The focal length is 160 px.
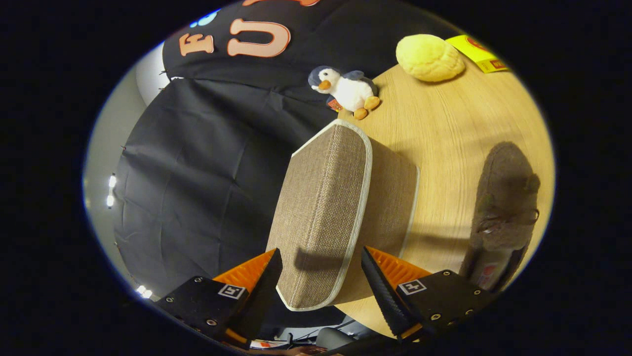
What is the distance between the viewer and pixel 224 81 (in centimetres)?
67.3

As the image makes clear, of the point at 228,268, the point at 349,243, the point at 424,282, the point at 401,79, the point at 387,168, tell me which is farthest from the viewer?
the point at 228,268

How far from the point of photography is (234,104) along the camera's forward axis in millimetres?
754

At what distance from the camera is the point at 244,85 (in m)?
0.717

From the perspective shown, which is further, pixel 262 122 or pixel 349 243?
pixel 262 122

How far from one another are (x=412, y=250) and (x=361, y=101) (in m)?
0.454

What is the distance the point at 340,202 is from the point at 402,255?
17.8 cm

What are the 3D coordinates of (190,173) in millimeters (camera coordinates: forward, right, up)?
(699, -737, 71)

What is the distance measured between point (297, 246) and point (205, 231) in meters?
0.858

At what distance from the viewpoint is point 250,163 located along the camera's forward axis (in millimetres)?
809

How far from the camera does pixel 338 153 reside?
6.55 inches

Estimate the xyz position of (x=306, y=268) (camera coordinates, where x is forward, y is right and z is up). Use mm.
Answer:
(142, -14, -96)

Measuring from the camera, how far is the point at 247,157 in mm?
804

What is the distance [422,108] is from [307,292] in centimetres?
42.1

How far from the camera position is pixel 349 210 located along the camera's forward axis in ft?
0.536

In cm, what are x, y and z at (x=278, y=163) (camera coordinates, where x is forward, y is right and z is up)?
(85.4, -22.9, 12.7)

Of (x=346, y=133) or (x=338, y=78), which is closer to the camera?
(x=346, y=133)

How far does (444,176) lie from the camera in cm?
20.3

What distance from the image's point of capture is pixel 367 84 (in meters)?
0.381

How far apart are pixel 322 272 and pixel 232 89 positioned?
1094 mm

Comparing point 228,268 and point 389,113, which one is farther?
point 228,268

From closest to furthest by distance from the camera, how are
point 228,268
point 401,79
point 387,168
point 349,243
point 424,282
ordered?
point 424,282, point 349,243, point 387,168, point 401,79, point 228,268

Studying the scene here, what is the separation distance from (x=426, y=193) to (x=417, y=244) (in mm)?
98
